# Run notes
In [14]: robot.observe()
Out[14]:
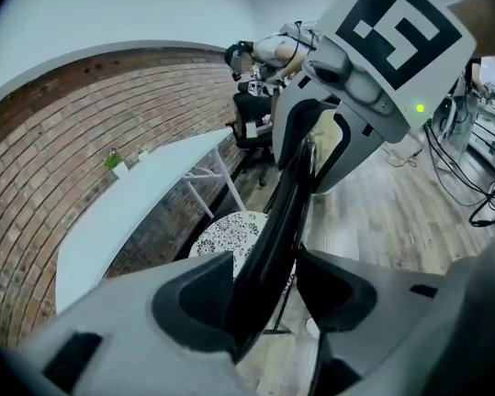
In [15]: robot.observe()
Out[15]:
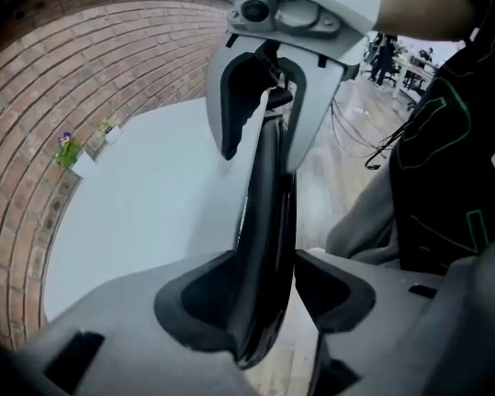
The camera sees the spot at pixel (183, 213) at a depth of 0.18 m.
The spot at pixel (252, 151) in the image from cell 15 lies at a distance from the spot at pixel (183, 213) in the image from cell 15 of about 0.14 m.
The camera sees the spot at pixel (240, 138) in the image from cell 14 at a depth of 1.26 m.
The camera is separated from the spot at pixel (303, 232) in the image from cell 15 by 0.85 m.
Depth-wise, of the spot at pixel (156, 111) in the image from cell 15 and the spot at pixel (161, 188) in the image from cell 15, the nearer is the spot at pixel (161, 188) in the image from cell 15.
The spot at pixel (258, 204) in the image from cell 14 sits 1.26 m from the camera.
